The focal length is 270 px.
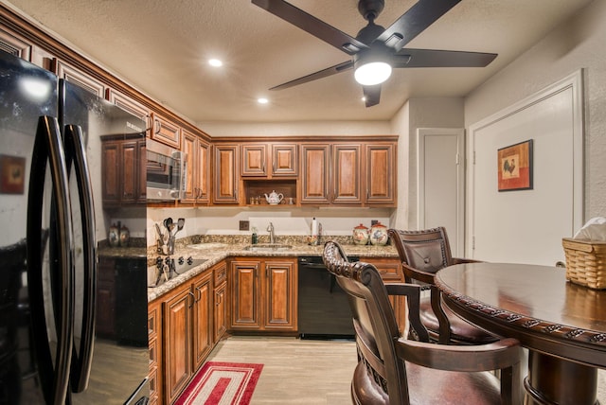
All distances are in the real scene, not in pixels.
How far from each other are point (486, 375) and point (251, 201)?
291cm

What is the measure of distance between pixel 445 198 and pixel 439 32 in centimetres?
163

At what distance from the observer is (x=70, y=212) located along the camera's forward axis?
0.79m

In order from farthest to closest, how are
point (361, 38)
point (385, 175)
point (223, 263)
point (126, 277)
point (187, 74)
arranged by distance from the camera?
point (385, 175), point (223, 263), point (187, 74), point (361, 38), point (126, 277)

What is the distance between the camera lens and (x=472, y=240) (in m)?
2.69

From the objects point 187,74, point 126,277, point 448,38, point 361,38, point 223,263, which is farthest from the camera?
point 223,263

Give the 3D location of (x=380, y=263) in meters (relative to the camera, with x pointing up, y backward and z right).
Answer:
(-0.63, -2.79, 0.80)

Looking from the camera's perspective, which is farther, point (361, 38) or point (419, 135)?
point (419, 135)

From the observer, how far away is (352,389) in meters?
1.07

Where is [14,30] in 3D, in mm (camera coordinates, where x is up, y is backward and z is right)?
(733, -1149, -1230)

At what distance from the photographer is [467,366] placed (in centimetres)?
85

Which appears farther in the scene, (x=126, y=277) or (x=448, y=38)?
(x=448, y=38)

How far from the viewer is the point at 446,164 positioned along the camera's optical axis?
283 cm

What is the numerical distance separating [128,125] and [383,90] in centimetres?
225

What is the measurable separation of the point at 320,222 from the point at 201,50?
2.35 meters

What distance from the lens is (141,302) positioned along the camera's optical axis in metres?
1.25

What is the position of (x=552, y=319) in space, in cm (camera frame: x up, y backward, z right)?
(-37, -85, 78)

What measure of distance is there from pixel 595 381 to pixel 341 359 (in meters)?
1.83

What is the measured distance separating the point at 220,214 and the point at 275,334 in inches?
66.7

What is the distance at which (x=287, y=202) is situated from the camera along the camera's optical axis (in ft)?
11.5

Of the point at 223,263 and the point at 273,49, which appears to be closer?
the point at 273,49

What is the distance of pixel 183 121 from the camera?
104 inches

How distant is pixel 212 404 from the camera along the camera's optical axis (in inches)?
76.5
